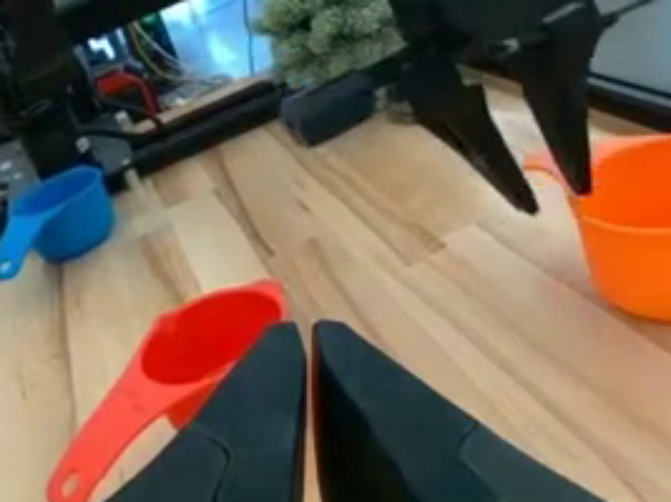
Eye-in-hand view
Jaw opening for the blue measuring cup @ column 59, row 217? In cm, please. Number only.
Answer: 8.6
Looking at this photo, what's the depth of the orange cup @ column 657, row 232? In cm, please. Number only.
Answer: 32.7
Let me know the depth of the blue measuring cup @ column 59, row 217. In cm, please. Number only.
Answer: 62.7
